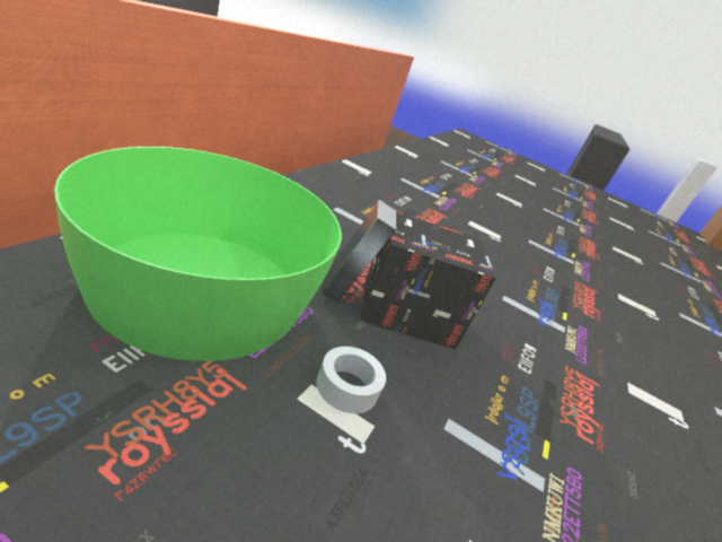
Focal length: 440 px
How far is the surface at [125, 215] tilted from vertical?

Approx. 14 degrees.

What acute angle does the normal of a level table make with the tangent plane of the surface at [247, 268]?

Approx. 90 degrees.

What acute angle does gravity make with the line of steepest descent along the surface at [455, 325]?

Approx. 0 degrees.

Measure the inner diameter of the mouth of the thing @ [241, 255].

Approx. 19.5 cm.

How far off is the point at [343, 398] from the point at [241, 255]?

Approx. 19.0 cm.

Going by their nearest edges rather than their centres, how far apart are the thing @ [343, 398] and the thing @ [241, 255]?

Approx. 3.6 cm.

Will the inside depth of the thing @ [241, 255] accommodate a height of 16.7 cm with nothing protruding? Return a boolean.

False

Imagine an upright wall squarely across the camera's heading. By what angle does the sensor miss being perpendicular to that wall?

Approx. 61 degrees.

